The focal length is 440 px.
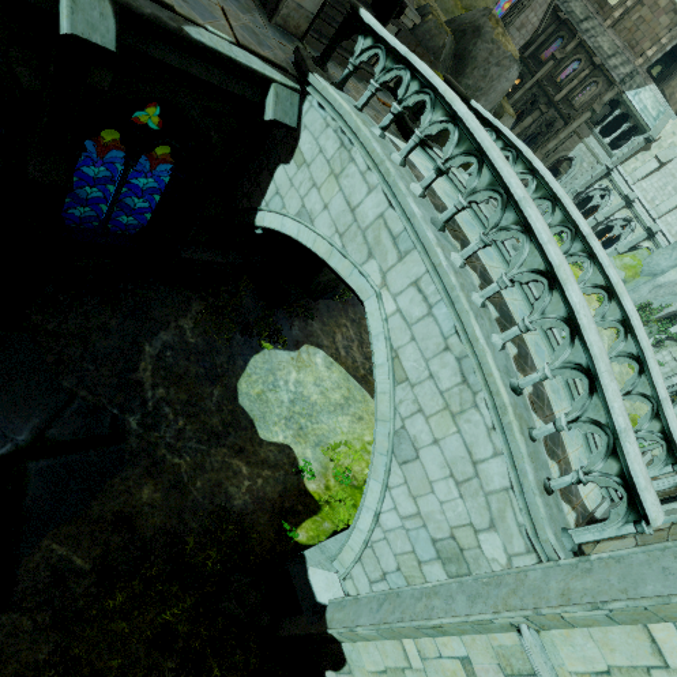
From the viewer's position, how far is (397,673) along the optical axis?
6849mm

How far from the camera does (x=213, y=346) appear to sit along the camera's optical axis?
11489 millimetres

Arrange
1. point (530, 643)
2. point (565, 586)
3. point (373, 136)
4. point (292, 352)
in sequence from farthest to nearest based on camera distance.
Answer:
1. point (292, 352)
2. point (373, 136)
3. point (530, 643)
4. point (565, 586)

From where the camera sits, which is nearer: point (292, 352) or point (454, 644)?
point (454, 644)

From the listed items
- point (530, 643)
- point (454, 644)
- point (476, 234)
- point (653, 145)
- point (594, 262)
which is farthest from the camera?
point (653, 145)

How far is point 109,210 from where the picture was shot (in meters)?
9.54

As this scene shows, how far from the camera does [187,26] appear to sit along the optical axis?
669cm

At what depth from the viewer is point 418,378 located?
686 cm

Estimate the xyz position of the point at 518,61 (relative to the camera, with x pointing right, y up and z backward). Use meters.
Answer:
(5.47, 8.38, -14.53)

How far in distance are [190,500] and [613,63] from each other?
43026 millimetres

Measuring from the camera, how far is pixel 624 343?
7.88 meters

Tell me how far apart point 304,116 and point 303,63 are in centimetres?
82

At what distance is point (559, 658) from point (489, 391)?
3.41 meters

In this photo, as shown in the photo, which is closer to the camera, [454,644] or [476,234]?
[454,644]

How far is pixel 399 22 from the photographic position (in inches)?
409

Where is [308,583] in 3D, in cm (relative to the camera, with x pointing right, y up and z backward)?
(-57, -466, -783)

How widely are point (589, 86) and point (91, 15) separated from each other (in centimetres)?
4131

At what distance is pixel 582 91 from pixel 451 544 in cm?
4160

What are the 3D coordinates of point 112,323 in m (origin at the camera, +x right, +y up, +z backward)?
(-5.35, 0.32, -10.10)

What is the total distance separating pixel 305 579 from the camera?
7.86 metres

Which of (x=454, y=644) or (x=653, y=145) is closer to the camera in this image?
(x=454, y=644)

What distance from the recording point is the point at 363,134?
734 centimetres

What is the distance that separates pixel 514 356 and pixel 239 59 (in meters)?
6.48
